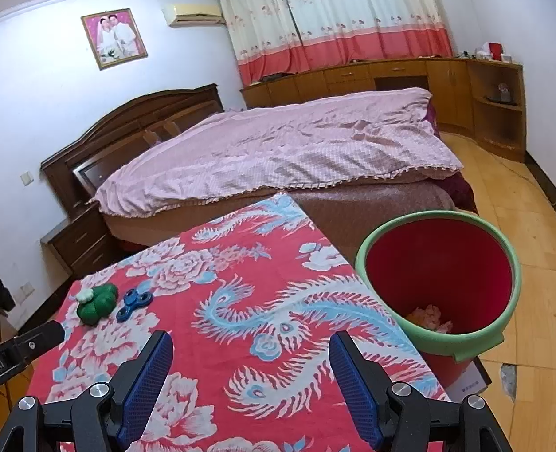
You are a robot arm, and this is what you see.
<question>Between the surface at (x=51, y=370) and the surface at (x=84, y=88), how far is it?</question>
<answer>2284 millimeters</answer>
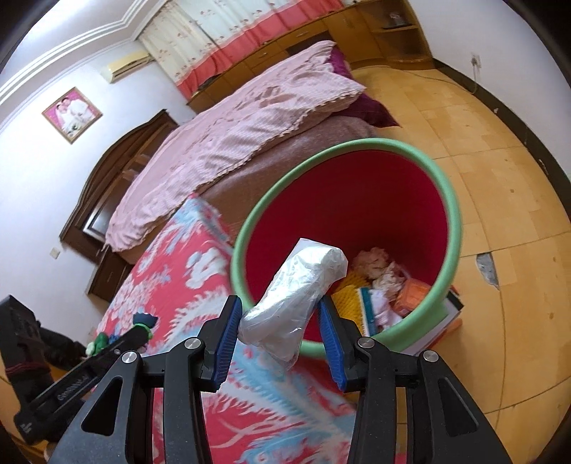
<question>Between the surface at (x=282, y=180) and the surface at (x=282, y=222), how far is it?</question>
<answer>59 millimeters</answer>
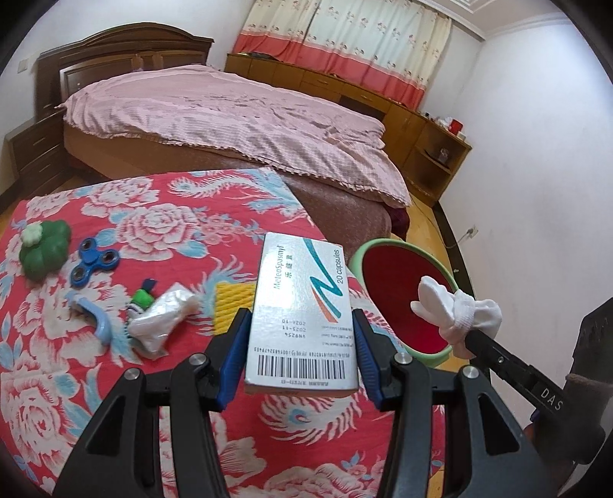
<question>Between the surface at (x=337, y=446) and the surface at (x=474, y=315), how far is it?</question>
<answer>161 millimeters</answer>
